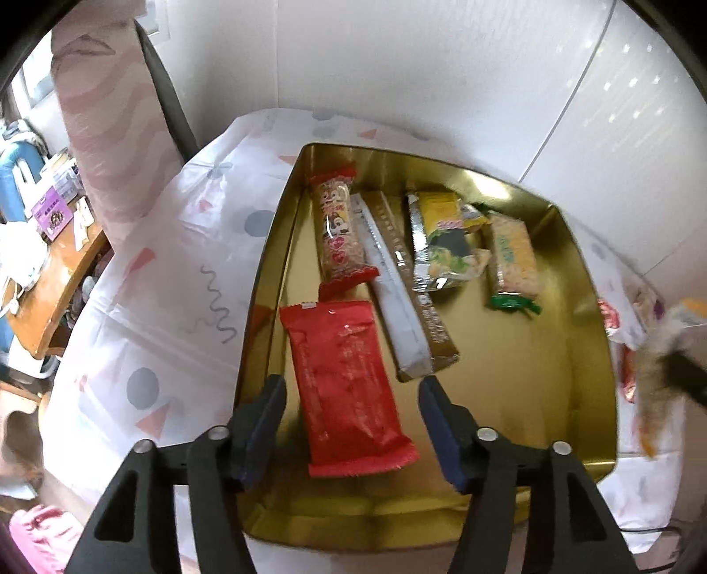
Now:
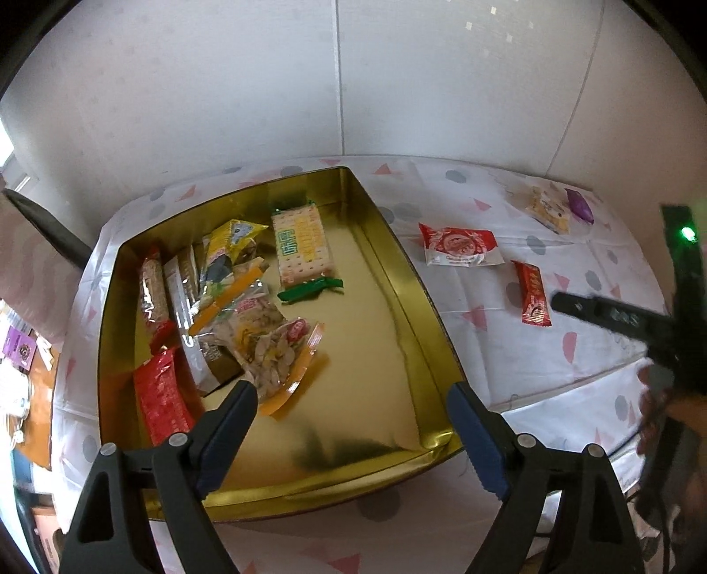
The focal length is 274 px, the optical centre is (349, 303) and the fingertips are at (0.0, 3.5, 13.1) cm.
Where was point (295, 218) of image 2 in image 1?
[510, 228]
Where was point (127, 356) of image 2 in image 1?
[274, 286]
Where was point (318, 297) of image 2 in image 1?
[512, 314]
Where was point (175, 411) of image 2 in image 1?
[367, 391]
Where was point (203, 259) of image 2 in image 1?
[409, 216]
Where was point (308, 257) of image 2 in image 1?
[523, 273]
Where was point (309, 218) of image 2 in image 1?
[522, 235]
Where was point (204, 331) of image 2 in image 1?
[429, 304]
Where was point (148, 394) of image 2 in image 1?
[318, 354]
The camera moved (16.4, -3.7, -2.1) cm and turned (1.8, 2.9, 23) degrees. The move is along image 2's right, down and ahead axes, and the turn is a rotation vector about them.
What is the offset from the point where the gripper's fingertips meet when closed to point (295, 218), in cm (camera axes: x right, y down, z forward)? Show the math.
Same point in image 1: (510, 228)
Lens distortion: too large to triangulate
Depth ≈ 26.5 cm
Right of the camera ≈ -5.5 cm
Down from the camera ≈ -8.7 cm
Offset = (right, down, depth) - fingertips = (-5.5, -8.7, 26.5) - (0.0, 3.5, 13.1) = (-5.5, -12.2, 13.4) cm
Between the fingers? no
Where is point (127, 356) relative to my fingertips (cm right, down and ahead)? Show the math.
Same point in image 1: (274, 286)
Lens distortion: too large to triangulate
Depth ≈ 20.5 cm
Right of the camera ≈ -22.4 cm
Down from the camera ≈ 5.3 cm
Offset = (right, down, depth) - fingertips = (-22.4, 5.3, 20.5) - (0.0, 3.5, 13.1) = (-22.4, 1.8, 7.4) cm
Between the fingers? no
